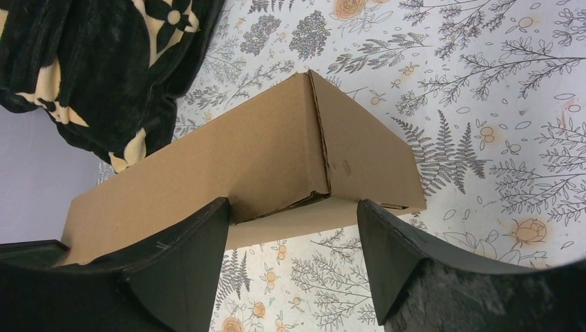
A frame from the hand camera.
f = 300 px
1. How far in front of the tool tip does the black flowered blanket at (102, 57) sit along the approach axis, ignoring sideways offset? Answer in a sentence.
Only counting the approach direction, the black flowered blanket at (102, 57) is forward of the fingertip plane by 32.8 cm.
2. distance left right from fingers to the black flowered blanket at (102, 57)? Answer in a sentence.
Compared with the fingertips, the black flowered blanket at (102, 57) sits off to the side by 28.7 cm left.
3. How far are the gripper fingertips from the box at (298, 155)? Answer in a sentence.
The distance from the fingertips to the box at (298, 155) is 3.3 cm.
